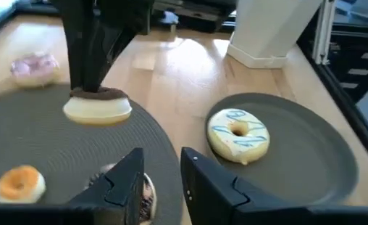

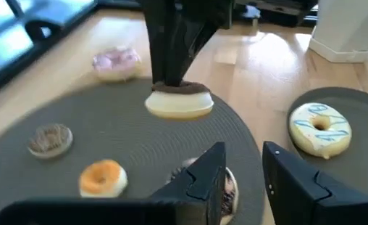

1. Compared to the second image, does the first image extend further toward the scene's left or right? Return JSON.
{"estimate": "right"}
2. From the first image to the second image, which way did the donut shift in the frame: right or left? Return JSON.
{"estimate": "right"}
